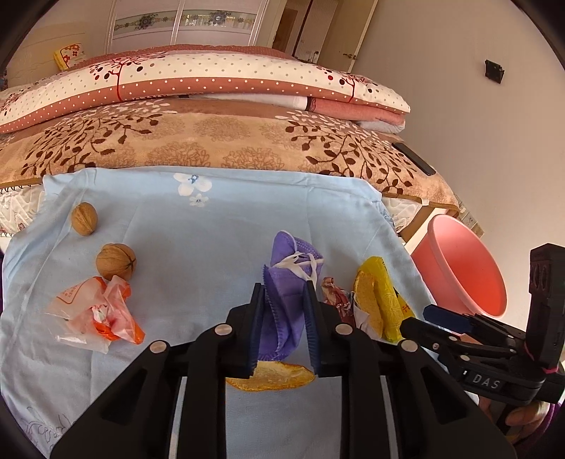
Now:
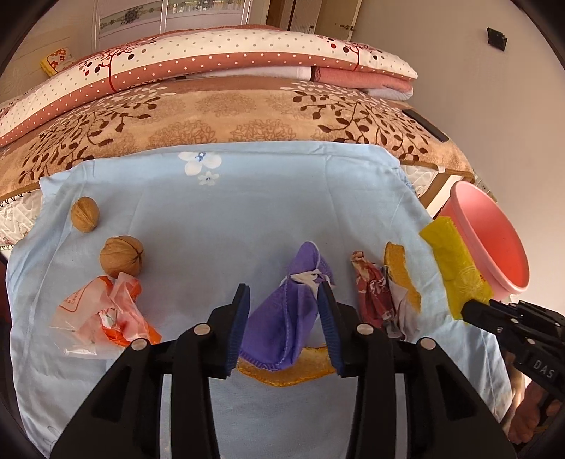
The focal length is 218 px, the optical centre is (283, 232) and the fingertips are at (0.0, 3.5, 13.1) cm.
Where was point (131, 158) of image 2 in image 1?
[131, 172]
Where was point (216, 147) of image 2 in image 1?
[209, 171]
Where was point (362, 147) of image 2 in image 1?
[346, 180]
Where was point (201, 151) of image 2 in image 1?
[194, 174]
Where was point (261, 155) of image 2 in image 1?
[249, 183]
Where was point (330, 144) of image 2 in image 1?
[315, 176]
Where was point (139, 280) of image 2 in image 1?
[130, 284]
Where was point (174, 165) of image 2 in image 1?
[169, 184]
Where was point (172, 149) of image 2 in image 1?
[168, 169]
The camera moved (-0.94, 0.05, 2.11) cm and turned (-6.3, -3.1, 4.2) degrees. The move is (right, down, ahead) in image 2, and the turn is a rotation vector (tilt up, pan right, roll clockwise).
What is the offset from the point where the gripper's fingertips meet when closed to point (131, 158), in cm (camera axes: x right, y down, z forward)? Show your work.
Match in image 1: (131, 172)
Lens distortion: too large to triangulate
Estimated depth ≈ 18.9 cm
Right of the camera ≈ -16.9 cm
Down from the camera ≈ -8.3 cm
Offset = (right, down, depth) - fingertips = (-16.9, -8.3, 18.9) - (0.0, 3.5, 13.1) = (-16.9, -11.8, 5.8) cm
Between the fingers? no
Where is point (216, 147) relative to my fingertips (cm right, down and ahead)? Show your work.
Match in image 1: (209, 171)
Lens distortion: small
Corrected for the turn = (209, 171) rotated by (6.3, 3.1, -4.2) degrees = (214, 151)
Disparity in y = 151 - 147 = 4 px, too small to triangulate
Estimated depth ≈ 22.9 cm
Right of the camera ≈ -7.6 cm
Down from the camera ≈ -9.8 cm
Offset = (right, down, depth) - fingertips = (-7.6, -9.8, 22.9) - (0.0, 3.5, 13.1) = (-7.6, -13.3, 9.8) cm
Between the fingers? no
